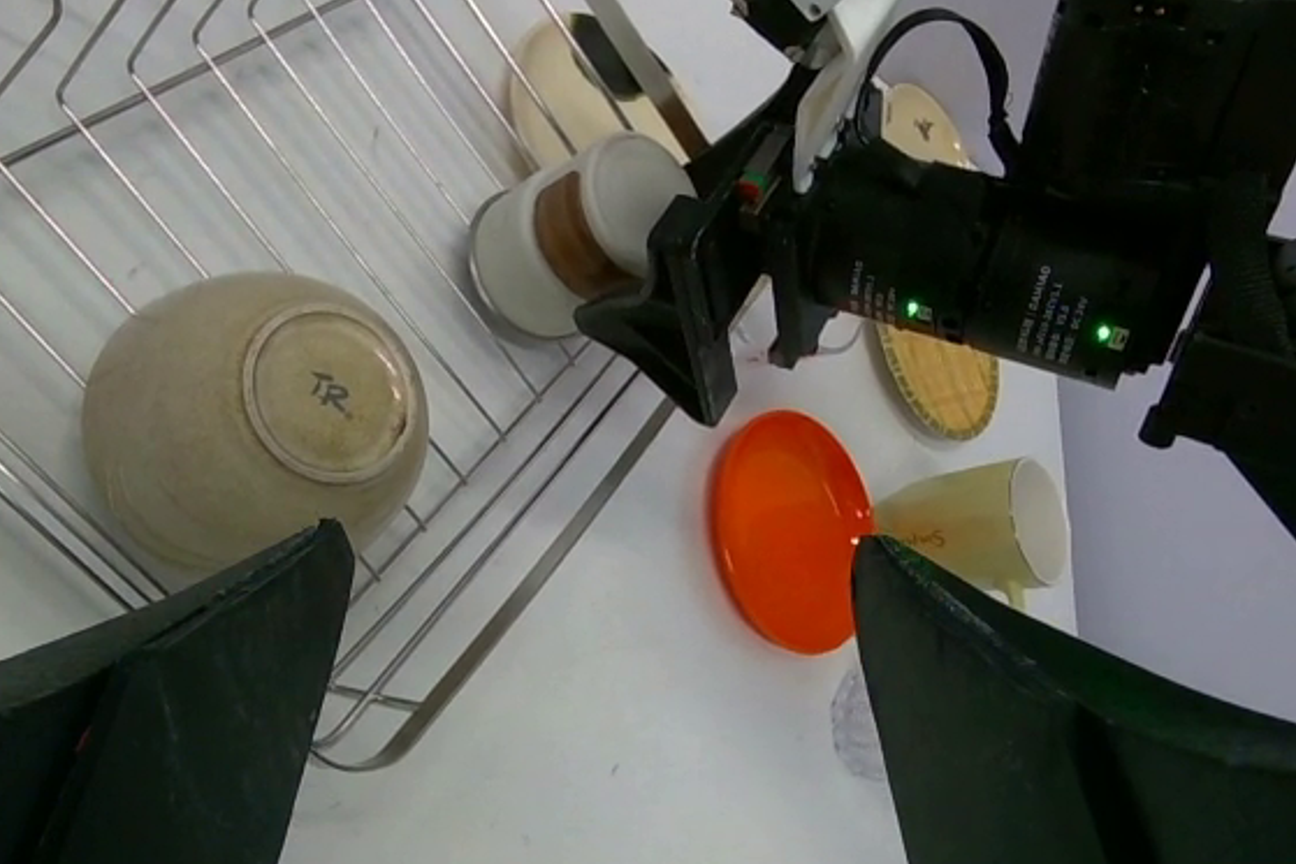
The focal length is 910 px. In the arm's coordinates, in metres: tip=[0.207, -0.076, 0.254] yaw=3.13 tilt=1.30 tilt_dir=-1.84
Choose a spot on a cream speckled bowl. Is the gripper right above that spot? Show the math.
Cream speckled bowl: at (253, 411)
Where the gripper would land: (151, 643)
Offset right in the picture ≈ -0.007 m (measured in the arm's xy plane; from this camera angle, the point appears right of the landing spot)
Offset up in the picture ≈ 0.063 m
Picture right, in the arm's axes = (cos(yaw), sin(yaw)) = (cos(3.13), sin(3.13)) = (-1.000, 0.012)
Picture up, in the arm's axes = (-sin(yaw), cos(yaw)) = (-0.012, -1.000)
Move = offset right · picture right + offset up · picture up = -0.007 · (-1.000, 0.012) + 0.063 · (-0.012, -1.000) = (0.006, -0.063) m
New position = tip + move = (0.207, -0.076) + (0.006, -0.063) = (0.213, -0.139) m
Length of the move = √(0.006² + (-0.063)²) = 0.063 m
Lined up (within 0.02 m)? 0.063 ≥ 0.02, so no
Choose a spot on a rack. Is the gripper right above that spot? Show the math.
Rack: at (170, 82)
Where the gripper would land: (151, 643)
Offset right in the picture ≈ -0.033 m (measured in the arm's xy plane; from this camera angle, the point appears right of the landing spot)
Offset up in the picture ≈ 0.222 m
Picture right, in the arm's axes = (cos(yaw), sin(yaw)) = (cos(3.13), sin(3.13)) = (-1.000, 0.012)
Picture up, in the arm's axes = (-sin(yaw), cos(yaw)) = (-0.012, -1.000)
Move = offset right · picture right + offset up · picture up = -0.033 · (-1.000, 0.012) + 0.222 · (-0.012, -1.000) = (0.030, -0.222) m
New position = tip + move = (0.207, -0.076) + (0.030, -0.222) = (0.237, -0.298) m
Length of the move = √(0.030² + (-0.222)²) = 0.224 m
Lined up (within 0.02 m)? 0.224 ≥ 0.02, so no
